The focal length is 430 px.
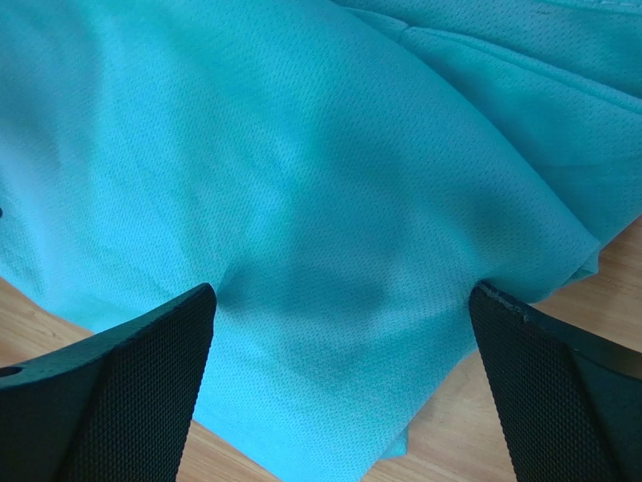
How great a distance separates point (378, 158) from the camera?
12.6 cm

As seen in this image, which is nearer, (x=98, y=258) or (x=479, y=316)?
(x=479, y=316)

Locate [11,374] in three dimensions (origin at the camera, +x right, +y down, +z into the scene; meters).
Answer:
(-0.054, 0.023, 0.078)

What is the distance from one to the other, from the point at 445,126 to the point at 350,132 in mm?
27

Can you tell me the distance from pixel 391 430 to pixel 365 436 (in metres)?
0.012

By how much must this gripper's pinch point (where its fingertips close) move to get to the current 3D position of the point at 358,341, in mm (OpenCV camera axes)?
(4, 19, 5)

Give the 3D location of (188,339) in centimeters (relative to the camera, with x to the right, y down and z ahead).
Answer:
(-3.7, 2.8, 12.5)

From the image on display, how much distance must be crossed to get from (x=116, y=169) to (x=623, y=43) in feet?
0.566

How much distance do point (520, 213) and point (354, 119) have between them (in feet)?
0.177

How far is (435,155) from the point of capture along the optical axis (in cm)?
12.0

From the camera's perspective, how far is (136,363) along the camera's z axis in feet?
0.313

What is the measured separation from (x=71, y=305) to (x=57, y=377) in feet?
0.500

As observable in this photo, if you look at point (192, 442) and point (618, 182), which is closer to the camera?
point (618, 182)

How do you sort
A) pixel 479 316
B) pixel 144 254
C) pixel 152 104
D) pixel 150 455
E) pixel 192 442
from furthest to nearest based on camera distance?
pixel 192 442 → pixel 144 254 → pixel 152 104 → pixel 479 316 → pixel 150 455

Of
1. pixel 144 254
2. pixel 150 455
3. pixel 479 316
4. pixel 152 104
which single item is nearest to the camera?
pixel 150 455

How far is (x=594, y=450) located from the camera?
7.3cm

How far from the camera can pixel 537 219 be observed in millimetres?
115

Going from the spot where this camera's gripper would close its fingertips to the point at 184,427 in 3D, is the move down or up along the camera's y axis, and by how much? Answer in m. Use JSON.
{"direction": "down", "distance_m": 0.036}

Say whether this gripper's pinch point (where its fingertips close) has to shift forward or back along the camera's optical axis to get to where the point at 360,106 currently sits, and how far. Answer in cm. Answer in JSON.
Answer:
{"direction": "back", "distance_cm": 2.7}

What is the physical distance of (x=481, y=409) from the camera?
16.9 cm

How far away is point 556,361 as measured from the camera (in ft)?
0.283

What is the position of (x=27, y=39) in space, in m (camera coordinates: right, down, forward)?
(-0.114, -0.079, 0.174)

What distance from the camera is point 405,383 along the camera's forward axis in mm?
154

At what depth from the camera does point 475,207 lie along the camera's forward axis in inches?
4.74

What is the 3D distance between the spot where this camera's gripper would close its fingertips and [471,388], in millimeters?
68

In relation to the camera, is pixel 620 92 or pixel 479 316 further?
pixel 479 316

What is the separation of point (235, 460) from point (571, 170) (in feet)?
0.756
